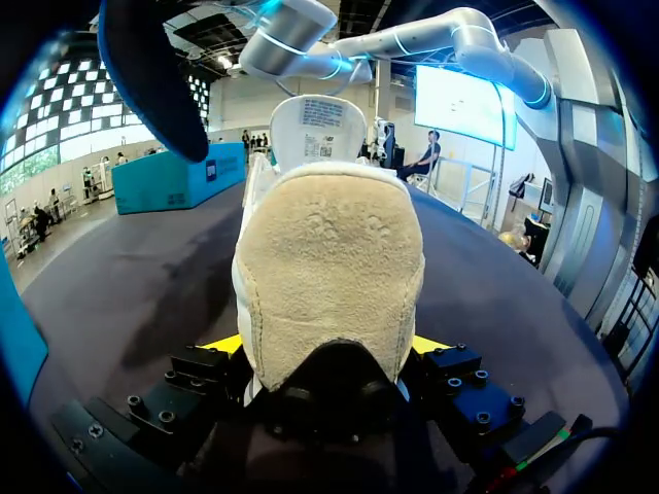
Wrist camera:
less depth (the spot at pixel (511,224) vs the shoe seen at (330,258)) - the shoe seen at (330,258)
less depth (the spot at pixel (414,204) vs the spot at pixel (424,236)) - the spot at pixel (424,236)
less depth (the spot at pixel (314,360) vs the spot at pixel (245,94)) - the spot at pixel (314,360)
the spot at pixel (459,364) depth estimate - 0.064 metres
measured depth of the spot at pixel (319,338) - 0.066 metres
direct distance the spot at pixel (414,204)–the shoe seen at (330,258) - 0.506 metres
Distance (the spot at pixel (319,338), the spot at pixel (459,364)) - 0.055 metres
